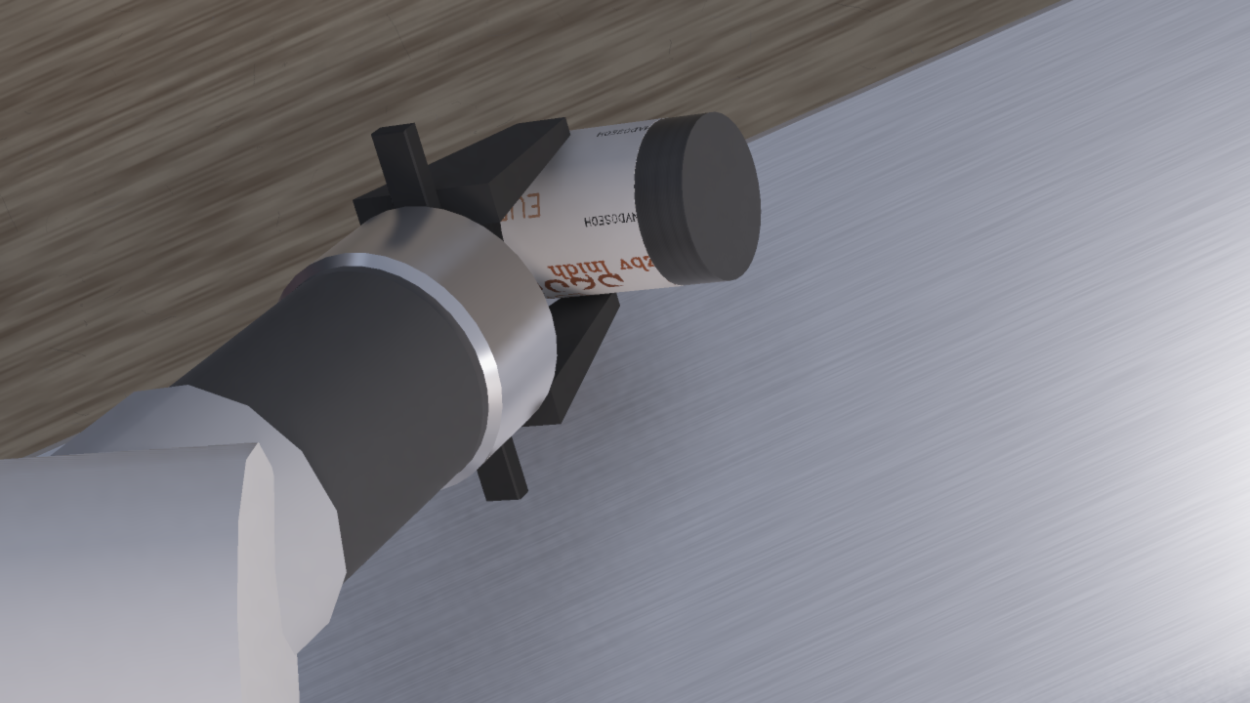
The bottle at 640,208 appears at a camera distance of 77.0 cm.
In the comparison between the spot at pixel 363,212 and the spot at pixel 458,70, the closer to the camera is the spot at pixel 363,212.
From where the picture was taken, the spot at pixel 493,152 is about 76.7 cm away.
Compared with the spot at pixel 680,240, the spot at pixel 812,604 is farther from the lens by 25.5 cm.
The distance from the camera to the spot at pixel 92,544 comes out to 56.1 cm.
In this image, the depth of the spot at pixel 1036,632 is roughly 102.1 cm.
